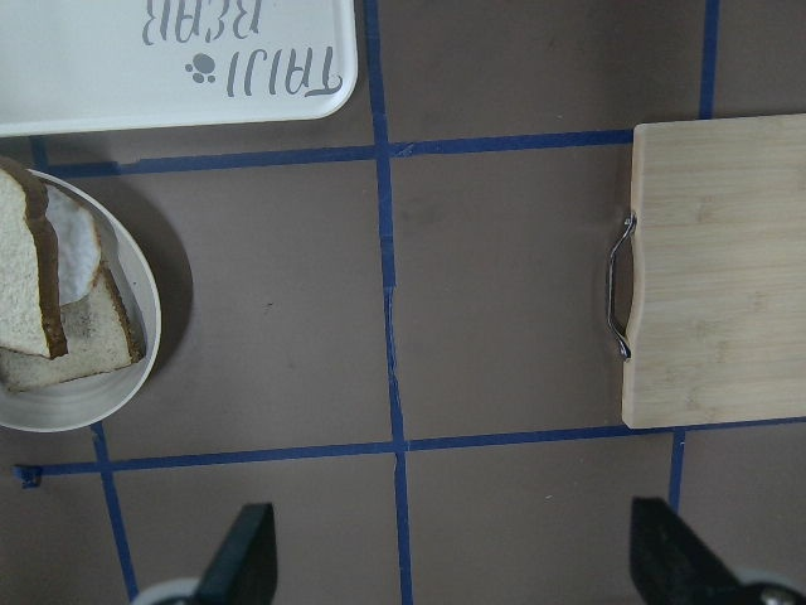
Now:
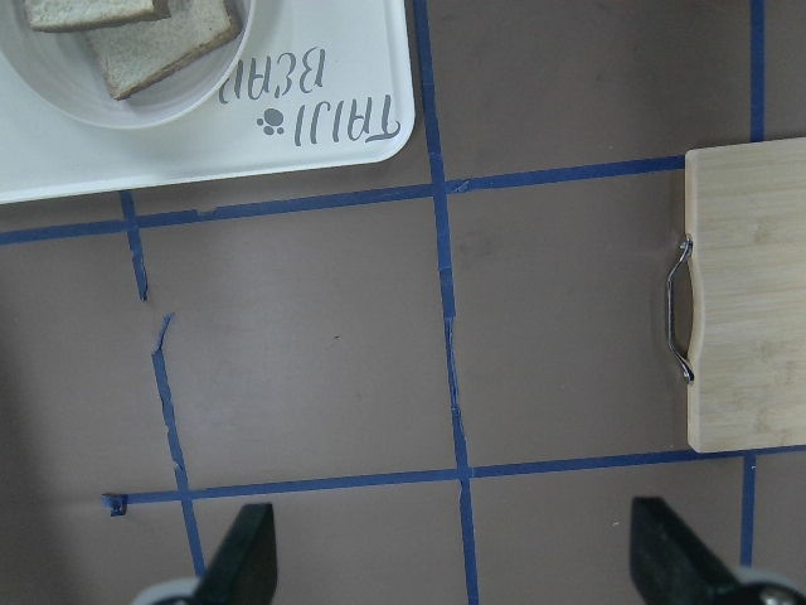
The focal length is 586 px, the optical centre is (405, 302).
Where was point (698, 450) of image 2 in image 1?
[630, 426]
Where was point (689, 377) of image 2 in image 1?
[626, 354]
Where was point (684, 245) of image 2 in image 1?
[628, 221]
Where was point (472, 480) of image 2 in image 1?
[408, 453]
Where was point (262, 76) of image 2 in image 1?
[192, 16]
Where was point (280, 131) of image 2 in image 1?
[211, 79]
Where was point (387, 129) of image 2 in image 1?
[328, 83]
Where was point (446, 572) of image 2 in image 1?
[378, 544]
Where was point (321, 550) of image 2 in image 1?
hidden
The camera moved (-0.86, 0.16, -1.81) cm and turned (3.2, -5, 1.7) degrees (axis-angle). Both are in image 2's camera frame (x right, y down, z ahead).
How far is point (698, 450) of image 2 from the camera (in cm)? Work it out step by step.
In image 1: (630, 426)
Lens distortion: small
With the camera's turn undone = (630, 426) rotated by (-3.2, 5, -1.7) degrees = (699, 458)
Disparity in y = 458 - 450 = 8 px, too small to triangulate
Estimated depth: about 46.8 cm
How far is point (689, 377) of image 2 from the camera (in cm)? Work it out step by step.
In image 1: (626, 354)
Lens distortion: small
With the camera's turn undone = (626, 354) rotated by (-3.2, 5, -1.7) degrees = (690, 382)
Disparity in y = 382 - 377 = 5 px, too small to triangulate
Estimated depth: about 45.9 cm
